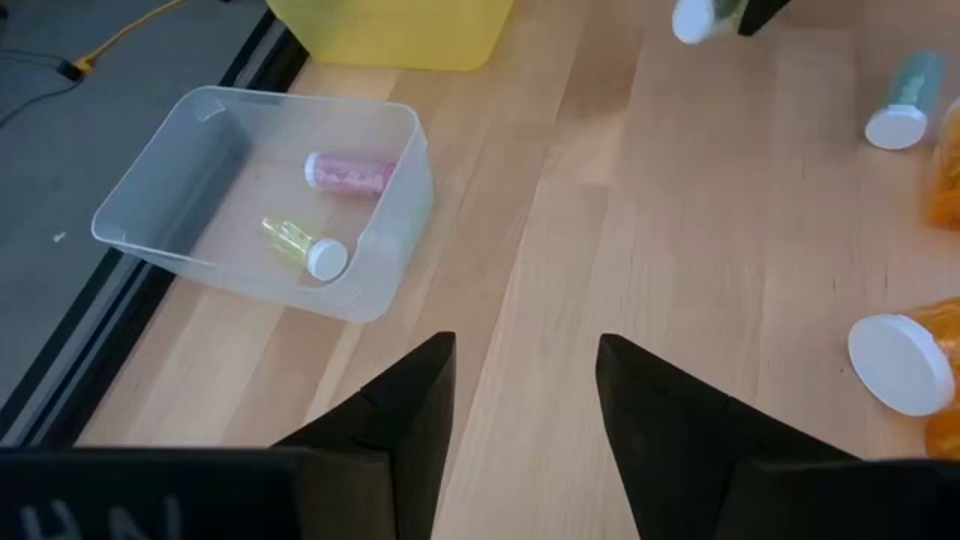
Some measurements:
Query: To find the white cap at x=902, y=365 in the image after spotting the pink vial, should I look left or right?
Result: Right
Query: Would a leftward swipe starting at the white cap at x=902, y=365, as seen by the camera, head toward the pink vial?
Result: Yes
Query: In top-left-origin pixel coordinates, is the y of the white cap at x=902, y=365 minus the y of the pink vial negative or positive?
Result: Positive
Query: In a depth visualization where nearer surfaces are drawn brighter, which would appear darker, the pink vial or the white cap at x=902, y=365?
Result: The pink vial
